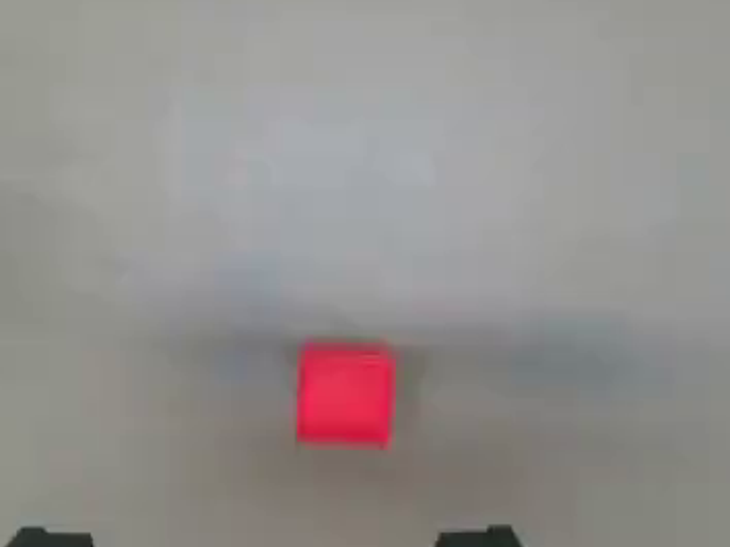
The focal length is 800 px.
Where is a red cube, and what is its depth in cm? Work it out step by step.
Pixel: (347, 378)
Endpoints: (297, 391), (391, 396)
Size in the image = √((391 - 297)² + (396 - 391)²) = 94 px
Real size ≈ 5.1 cm
Depth = focal length · real size / size in the image = 800 · 5.1 / 94 = 43.4 cm
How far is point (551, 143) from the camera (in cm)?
50.8
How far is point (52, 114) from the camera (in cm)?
51.8
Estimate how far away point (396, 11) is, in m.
0.506
